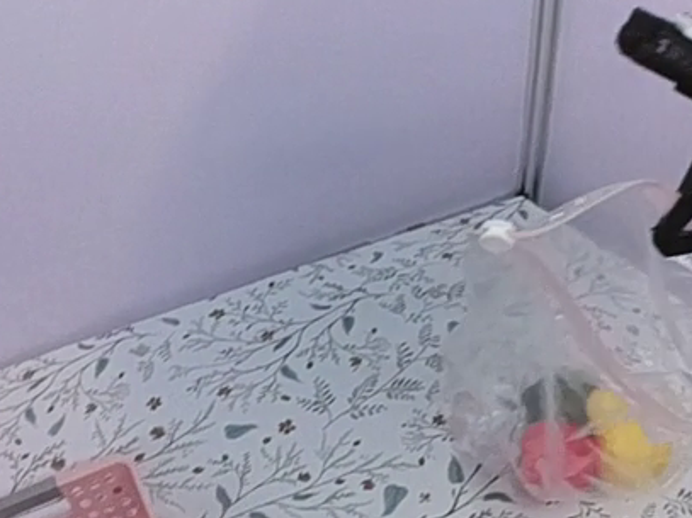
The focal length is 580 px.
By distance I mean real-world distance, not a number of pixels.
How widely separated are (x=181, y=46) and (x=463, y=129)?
414 mm

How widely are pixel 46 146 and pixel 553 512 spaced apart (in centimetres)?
58.2

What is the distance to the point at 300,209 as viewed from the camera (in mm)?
723

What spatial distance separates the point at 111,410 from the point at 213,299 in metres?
0.20

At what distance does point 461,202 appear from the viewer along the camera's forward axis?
86.0cm

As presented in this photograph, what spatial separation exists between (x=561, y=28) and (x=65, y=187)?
2.244 feet

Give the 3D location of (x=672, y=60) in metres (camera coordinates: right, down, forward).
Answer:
(0.144, -0.091, 0.221)

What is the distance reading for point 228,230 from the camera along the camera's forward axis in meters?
0.69

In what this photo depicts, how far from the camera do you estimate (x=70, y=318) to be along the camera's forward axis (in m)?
0.63

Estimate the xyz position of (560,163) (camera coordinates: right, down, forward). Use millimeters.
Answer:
(329, -149, 846)

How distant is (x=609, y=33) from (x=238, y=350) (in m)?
0.62

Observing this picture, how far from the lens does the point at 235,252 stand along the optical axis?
2.311 ft

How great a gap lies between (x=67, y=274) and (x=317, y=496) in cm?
37.0

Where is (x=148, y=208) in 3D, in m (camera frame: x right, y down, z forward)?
(-0.219, -0.056, 0.619)

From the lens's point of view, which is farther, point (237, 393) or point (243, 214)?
point (243, 214)

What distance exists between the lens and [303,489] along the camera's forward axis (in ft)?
1.53

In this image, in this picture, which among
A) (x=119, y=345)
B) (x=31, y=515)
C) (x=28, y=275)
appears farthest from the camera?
(x=119, y=345)

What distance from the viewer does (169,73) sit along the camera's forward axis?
55.8cm

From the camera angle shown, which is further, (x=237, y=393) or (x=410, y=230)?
(x=410, y=230)

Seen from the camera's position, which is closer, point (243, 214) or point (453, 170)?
point (243, 214)

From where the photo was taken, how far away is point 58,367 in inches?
23.71

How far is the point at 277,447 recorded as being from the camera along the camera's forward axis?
0.51 meters

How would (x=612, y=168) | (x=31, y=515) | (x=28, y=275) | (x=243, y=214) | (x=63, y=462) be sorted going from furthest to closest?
(x=612, y=168) > (x=243, y=214) > (x=28, y=275) > (x=63, y=462) > (x=31, y=515)
